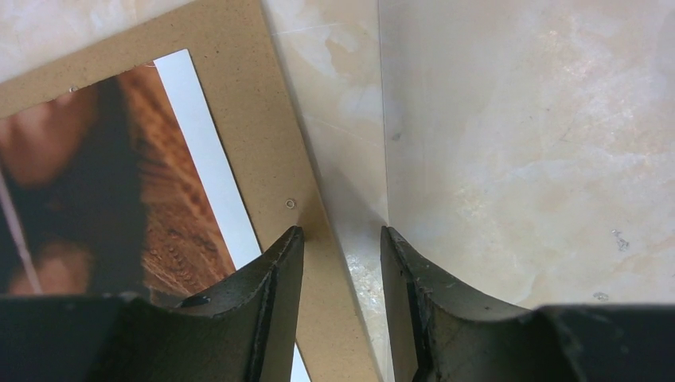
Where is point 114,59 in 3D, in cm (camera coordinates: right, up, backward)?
(-9.9, 5.7, -14.6)

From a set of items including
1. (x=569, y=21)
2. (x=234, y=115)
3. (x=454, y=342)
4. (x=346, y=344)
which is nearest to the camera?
(x=454, y=342)

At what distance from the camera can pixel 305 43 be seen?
132 millimetres

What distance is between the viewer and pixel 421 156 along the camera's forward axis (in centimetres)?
13.8

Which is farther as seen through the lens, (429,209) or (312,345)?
(312,345)

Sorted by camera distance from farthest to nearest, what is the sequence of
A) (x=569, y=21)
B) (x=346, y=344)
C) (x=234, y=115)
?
(x=346, y=344)
(x=234, y=115)
(x=569, y=21)

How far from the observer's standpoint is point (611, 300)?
141mm

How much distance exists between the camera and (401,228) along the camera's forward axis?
14.7 cm

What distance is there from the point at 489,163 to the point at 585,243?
5.1cm

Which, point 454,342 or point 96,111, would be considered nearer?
point 454,342

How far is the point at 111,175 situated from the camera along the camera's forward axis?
0.533ft

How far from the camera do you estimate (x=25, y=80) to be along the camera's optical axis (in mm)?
158

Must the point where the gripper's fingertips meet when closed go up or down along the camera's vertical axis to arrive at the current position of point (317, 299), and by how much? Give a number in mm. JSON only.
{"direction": "down", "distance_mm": 32}

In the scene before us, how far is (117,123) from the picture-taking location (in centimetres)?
15.4

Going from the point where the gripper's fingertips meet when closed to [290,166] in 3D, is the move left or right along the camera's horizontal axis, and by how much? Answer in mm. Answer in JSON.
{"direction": "left", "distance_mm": 22}

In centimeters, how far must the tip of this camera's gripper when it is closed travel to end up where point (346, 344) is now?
5.7

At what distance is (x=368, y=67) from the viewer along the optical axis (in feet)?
0.431

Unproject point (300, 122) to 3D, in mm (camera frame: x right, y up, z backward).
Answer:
(-17, 28, -140)

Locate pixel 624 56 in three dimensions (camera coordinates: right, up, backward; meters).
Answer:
(0.097, 0.046, -0.117)

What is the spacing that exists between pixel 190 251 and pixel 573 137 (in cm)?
17.1

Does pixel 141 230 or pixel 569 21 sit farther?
pixel 141 230

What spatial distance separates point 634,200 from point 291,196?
13.4 centimetres

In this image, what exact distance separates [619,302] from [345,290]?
114 mm

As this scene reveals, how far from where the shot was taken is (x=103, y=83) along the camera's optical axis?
0.150 m

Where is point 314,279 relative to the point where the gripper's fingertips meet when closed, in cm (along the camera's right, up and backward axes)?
(-1.3, -2.2, -1.0)

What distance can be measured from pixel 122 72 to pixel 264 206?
84 mm

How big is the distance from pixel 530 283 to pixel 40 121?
23.5 cm
